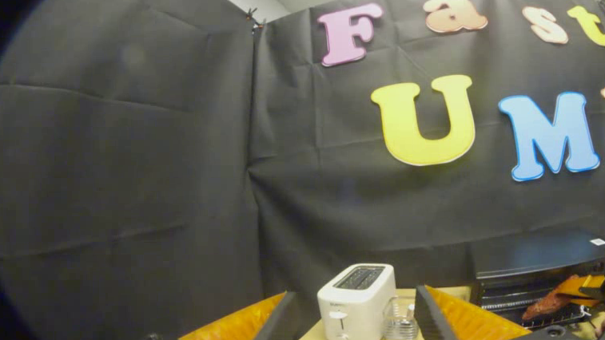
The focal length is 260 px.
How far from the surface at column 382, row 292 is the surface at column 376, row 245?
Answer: 12.3 inches.
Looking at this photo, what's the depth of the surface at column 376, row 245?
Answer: 30.8 inches.
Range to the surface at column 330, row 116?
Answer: 36.8 inches.
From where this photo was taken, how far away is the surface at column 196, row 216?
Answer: 28.9 inches.
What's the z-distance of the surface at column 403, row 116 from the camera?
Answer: 31.3 inches.
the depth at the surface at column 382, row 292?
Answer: 18.8 inches.
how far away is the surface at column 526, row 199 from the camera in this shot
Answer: 22.0 inches.
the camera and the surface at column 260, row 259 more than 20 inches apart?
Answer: Yes.
